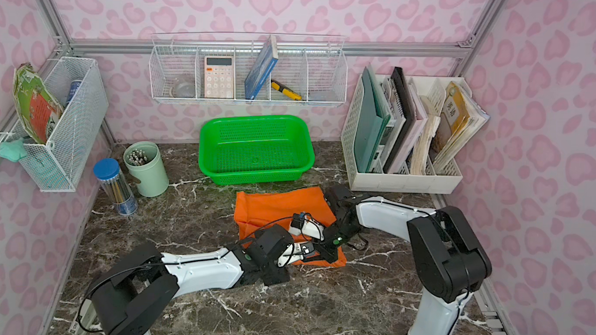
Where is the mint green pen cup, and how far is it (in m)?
(144, 157), 0.956 m
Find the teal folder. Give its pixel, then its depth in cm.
(373, 124), 88.2 cm
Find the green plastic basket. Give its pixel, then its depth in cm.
(239, 149), 120.8 cm
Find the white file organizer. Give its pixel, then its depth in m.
(382, 132), 0.883 m
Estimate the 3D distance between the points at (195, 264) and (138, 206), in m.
0.574
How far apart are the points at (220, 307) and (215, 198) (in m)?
0.344
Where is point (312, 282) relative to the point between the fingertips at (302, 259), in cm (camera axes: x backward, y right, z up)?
1.7, 2.4, -5.9
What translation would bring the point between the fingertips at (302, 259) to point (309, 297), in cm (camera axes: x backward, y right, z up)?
4.4, 1.1, -9.0
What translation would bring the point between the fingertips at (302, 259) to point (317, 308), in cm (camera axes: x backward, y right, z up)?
6.0, 3.0, -11.1
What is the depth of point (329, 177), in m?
1.124
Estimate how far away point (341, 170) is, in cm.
114.6
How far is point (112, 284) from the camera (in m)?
0.486
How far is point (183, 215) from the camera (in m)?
1.031
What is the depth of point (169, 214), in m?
1.034
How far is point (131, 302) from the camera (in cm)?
46.0
